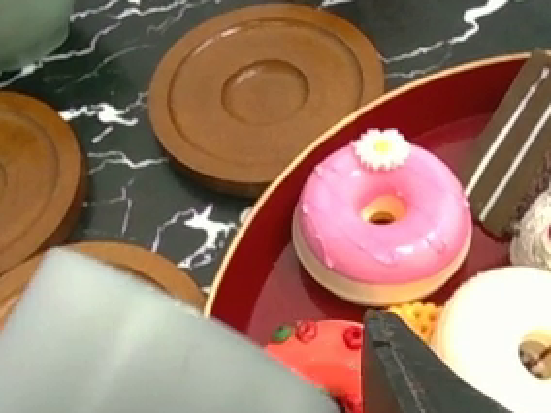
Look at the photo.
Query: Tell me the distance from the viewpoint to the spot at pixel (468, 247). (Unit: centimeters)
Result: around 32.3 centimeters
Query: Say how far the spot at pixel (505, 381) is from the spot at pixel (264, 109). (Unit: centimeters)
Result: around 17.5 centimeters
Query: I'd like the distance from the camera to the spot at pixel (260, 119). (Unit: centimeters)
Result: around 38.6 centimeters
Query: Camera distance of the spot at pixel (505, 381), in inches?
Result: around 10.6 inches
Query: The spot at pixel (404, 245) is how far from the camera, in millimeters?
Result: around 310 millimeters
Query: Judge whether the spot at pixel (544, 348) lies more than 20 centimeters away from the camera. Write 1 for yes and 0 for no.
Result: 1
